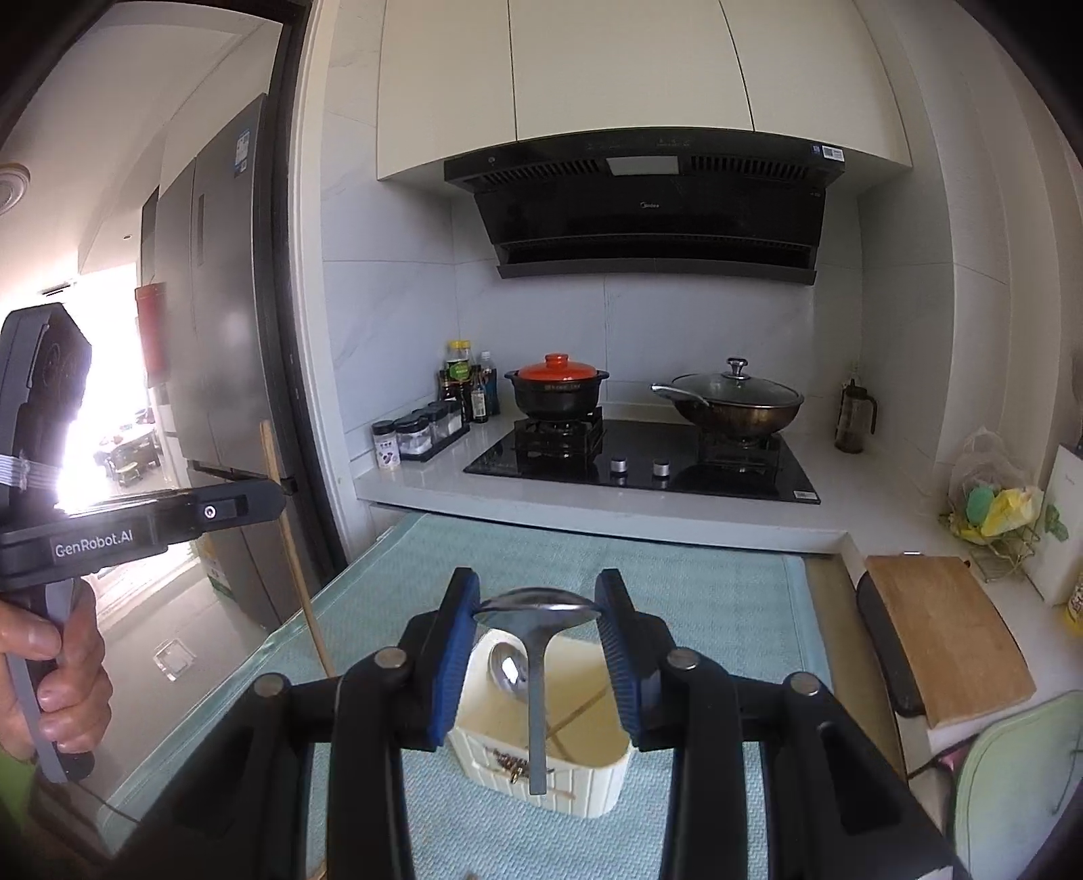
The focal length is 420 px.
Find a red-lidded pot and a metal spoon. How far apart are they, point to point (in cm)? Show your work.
Red-lidded pot: pixel (558, 389), depth ~ 91.6 cm
Metal spoon: pixel (532, 612), depth ~ 10.4 cm
Gap across the image ~ 22.1 cm
Depth gap = 91.6 - 10.4 = 81.2 cm
Total distance = sqrt(gap across the image**2 + depth gap**2) = sqrt(22.1**2 + 81.2**2) = 84.2 cm
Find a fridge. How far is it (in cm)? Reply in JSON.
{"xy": [216, 294], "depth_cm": 80.8}
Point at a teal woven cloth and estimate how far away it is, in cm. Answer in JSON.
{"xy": [738, 606], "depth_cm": 53.7}
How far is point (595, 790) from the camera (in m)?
0.253
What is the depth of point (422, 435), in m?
0.990
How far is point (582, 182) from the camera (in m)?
0.822
